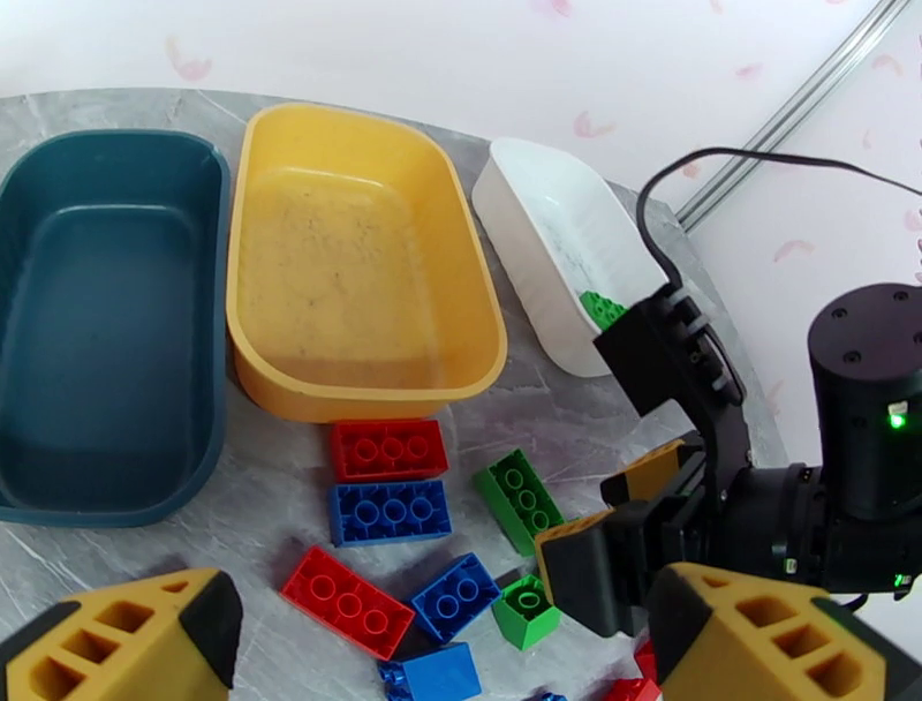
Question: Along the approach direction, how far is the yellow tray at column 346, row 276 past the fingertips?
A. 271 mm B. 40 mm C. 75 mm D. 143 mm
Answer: A

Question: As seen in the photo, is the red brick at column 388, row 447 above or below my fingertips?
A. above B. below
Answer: A

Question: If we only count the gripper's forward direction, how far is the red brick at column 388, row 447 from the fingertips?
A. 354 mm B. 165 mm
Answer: B

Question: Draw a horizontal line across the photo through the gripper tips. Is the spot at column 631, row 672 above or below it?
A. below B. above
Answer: A

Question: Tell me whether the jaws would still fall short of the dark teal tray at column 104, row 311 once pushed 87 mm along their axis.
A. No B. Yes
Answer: B

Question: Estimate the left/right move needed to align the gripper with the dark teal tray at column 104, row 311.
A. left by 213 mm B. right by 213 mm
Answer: A

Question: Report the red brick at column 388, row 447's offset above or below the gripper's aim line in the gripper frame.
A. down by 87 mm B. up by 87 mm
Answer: A

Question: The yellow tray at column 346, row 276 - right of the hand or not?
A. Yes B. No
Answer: B

